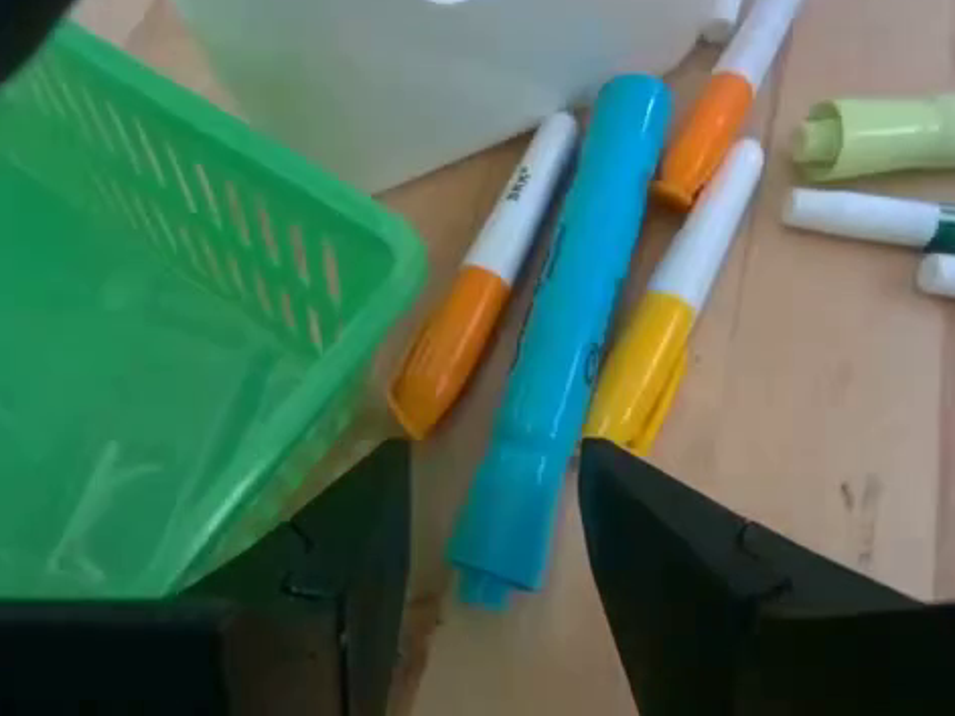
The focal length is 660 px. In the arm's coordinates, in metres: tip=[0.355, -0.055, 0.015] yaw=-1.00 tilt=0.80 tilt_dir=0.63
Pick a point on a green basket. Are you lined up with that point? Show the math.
Green basket: at (71, 372)
Spot straight below the gripper: (499, 497)
Error right in the image ≈ -0.094 m
Error up in the image ≈ 0.031 m
Image right, in the arm's axes = (cos(yaw), sin(yaw)) = (cos(-1.00), sin(-1.00)) = (0.540, -0.841)
Image up, in the arm's axes = (-sin(yaw), cos(yaw)) = (0.841, 0.540)
Move = error right × image right + error up × image up = -0.094 × (0.540, -0.841) + 0.031 × (0.841, 0.540) = (-0.025, 0.096) m
Target = tip + move = (0.355, -0.055) + (-0.025, 0.096) = (0.330, 0.041) m
Length of the move = √((-0.025)² + 0.096²) = 0.099 m
Lined up (within 0.02 m)? 0.099 ≥ 0.02, so no
